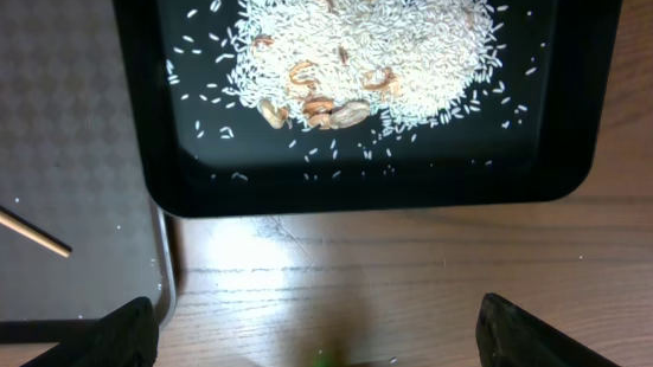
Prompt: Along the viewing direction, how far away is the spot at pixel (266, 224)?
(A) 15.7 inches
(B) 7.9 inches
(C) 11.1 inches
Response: (C)

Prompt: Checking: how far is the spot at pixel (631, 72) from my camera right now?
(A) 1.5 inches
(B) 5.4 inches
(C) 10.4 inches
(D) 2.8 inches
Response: (C)

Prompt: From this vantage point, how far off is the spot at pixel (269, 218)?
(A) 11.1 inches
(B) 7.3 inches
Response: (A)

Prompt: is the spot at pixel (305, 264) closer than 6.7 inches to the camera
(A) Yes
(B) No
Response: (B)

